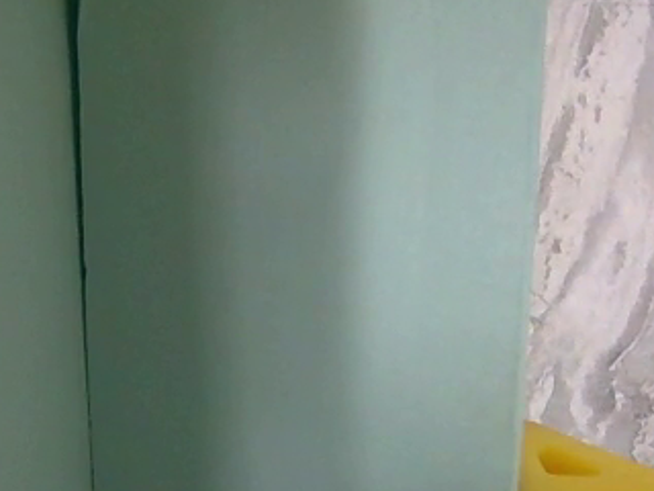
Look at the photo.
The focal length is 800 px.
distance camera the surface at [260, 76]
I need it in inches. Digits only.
2
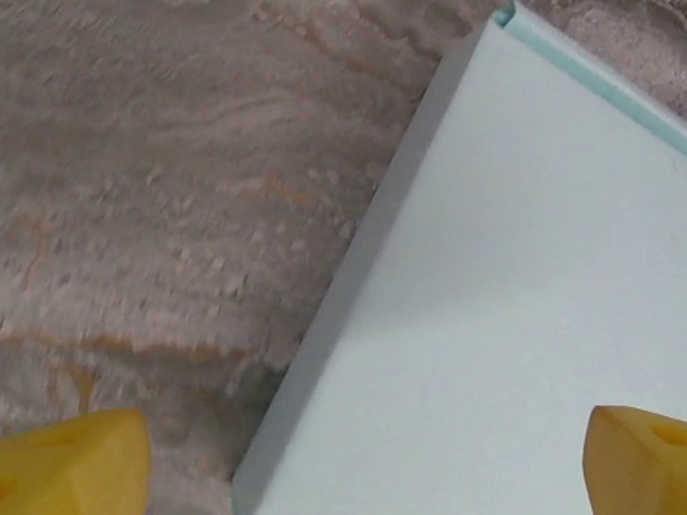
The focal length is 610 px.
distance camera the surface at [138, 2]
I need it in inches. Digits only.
7
